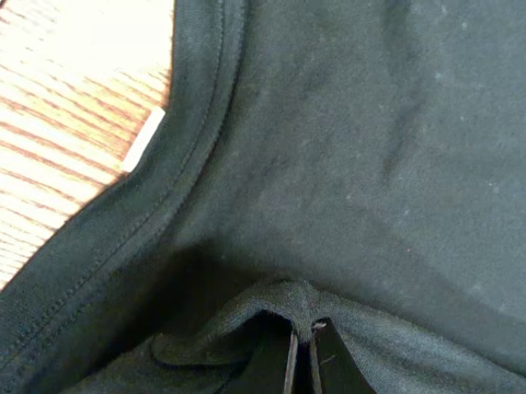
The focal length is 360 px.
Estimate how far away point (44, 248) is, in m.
0.130
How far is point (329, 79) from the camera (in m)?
0.154
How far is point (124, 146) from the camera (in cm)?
13.7
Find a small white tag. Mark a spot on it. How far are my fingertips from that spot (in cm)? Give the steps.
Where the fingertips would meet: at (300, 323), depth: about 9.5 cm
Small white tag: at (145, 139), depth: about 13.8 cm
Forward = object depth - fingertip depth = 13.8 - 9.5 = 4.3 cm
Right of the fingertips: about -6.1 cm
Down from the fingertips: about -5.7 cm
Straight-line distance = sqrt(forward^2 + right^2 + down^2) = sqrt(4.3^2 + (-6.1)^2 + (-5.7)^2) = 9.4 cm
